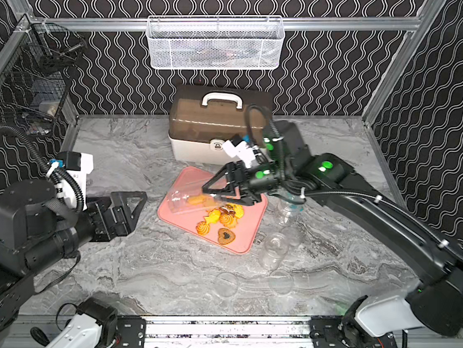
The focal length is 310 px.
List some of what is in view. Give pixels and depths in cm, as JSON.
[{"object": "clear cookie jar", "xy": [275, 247], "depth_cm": 89.8}, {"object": "brown heart cookie", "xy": [224, 235], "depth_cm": 90.9}]
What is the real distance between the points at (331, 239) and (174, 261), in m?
0.468
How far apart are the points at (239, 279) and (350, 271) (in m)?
0.310
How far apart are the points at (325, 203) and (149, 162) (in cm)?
70.3
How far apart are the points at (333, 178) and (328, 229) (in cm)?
49.0
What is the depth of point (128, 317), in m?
0.790
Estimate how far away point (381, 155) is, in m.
1.172
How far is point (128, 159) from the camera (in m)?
1.100
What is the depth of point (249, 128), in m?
0.657
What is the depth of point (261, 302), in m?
0.809
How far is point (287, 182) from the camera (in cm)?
55.2
